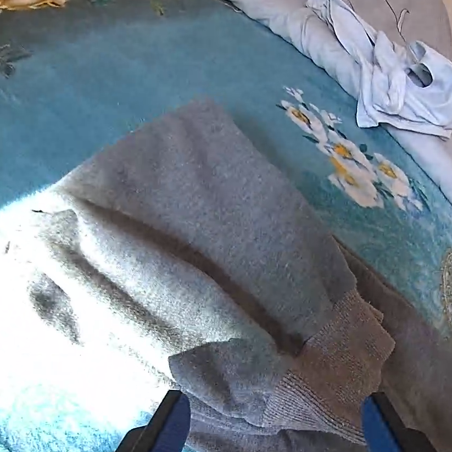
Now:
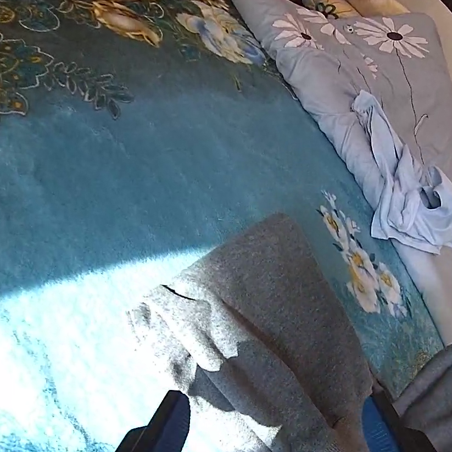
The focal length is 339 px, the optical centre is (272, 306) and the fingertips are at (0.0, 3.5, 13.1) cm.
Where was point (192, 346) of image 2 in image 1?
[50, 266]
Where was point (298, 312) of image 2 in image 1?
[224, 202]
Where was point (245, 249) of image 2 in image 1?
[133, 141]
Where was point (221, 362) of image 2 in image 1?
[94, 279]
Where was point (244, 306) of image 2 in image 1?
[132, 206]
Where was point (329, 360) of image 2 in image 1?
[279, 257]
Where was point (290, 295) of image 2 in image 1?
[208, 183]
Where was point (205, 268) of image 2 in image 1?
[74, 174]
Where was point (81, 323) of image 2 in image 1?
out of view
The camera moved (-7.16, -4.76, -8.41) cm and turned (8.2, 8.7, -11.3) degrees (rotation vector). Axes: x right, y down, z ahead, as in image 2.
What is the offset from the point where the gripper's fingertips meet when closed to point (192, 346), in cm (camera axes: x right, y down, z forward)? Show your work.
In image 1: (50, 266)
Lens distortion: too large to triangulate
Estimated depth ~ 20.5 cm
Right of the camera = (x - centre x) * depth / focal length = (192 - 272) * 20.5 / 339 = -4.8 cm
Down from the camera = (y - centre y) * depth / focal length = (346 - 306) * 20.5 / 339 = 2.4 cm
Offset = (right, down, depth) - fingertips = (-4.8, 2.4, 20.5) - (0.0, 3.5, 13.1) = (-4.8, -1.1, 7.4) cm
Between the fingers? no
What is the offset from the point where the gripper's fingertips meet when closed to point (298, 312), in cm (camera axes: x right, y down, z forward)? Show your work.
In image 1: (224, 202)
Lens distortion: small
With the camera's turn undone = (224, 202) rotated by (-8.2, -8.7, 11.3) degrees = (190, 238)
Disparity in x = 190 - 298 = -108 px
Pixels from centre = 190 - 272 = -82 px
Depth = (focal length * move right - pixels from centre * move ahead) / disparity = (339 * (-7.16) - (-82) * (-8.41)) / (-108) = (-2427.24 - 689.62) / (-108) = -3116.86 / (-108) = 28.9 cm
Right of the camera = (x - centre x) * depth / focal length = (298 - 272) * 28.9 / 339 = 2.2 cm
Down from the camera = (y - centre y) * depth / focal length = (312 - 306) * 28.9 / 339 = 0.5 cm
Offset = (right, down, depth) - fingertips = (2.2, 0.5, 28.9) - (0.0, 3.5, 13.1) = (2.2, -3.0, 15.8) cm
Between the fingers? no
